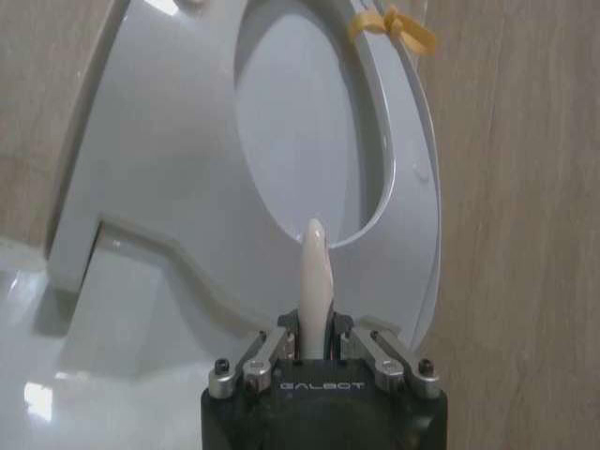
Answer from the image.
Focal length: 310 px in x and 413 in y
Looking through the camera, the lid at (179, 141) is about twenty-four centimetres away.
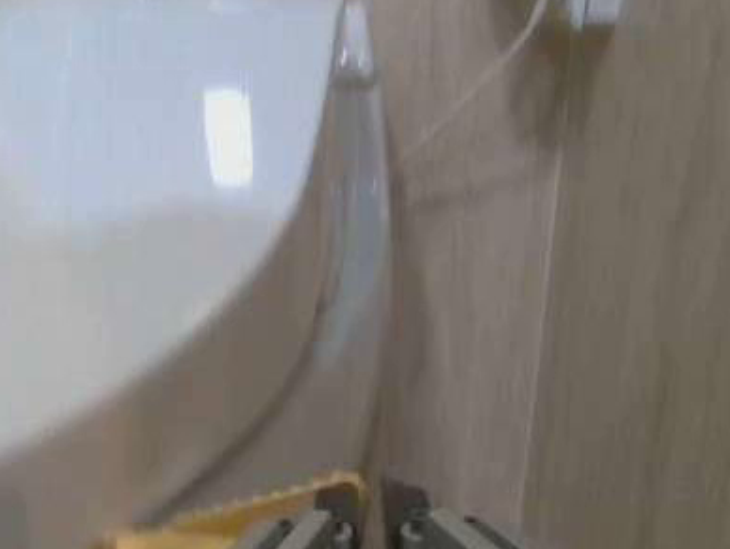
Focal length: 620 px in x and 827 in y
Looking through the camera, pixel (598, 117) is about sixty-six centimetres away.
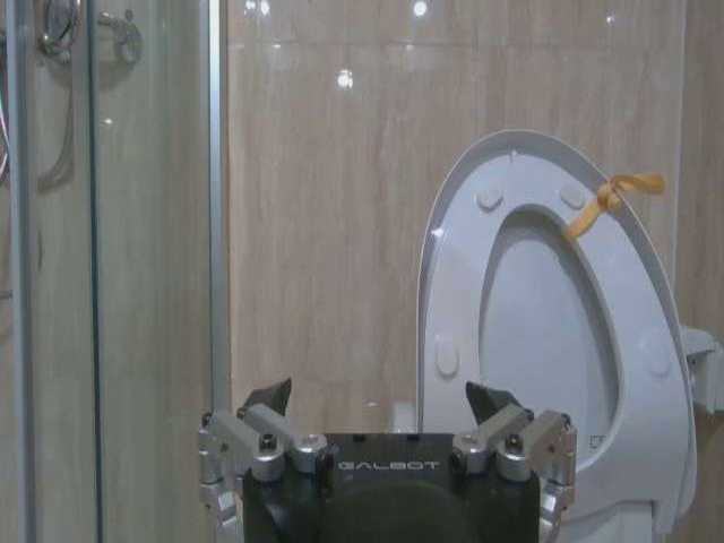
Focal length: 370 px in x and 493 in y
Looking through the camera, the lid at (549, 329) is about fifty-nine centimetres away.
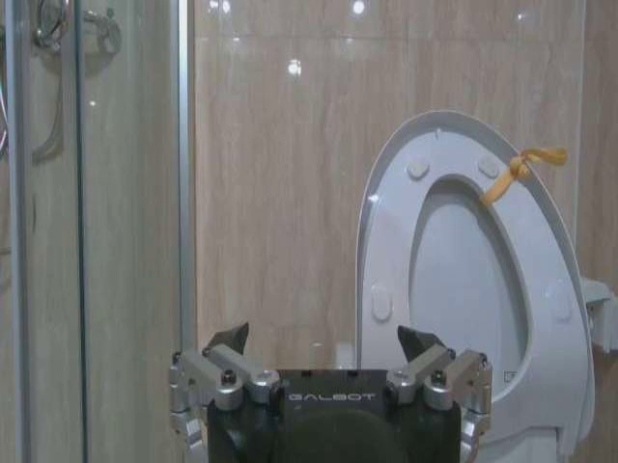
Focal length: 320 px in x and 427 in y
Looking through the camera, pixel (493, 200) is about fifty-seven centimetres away.
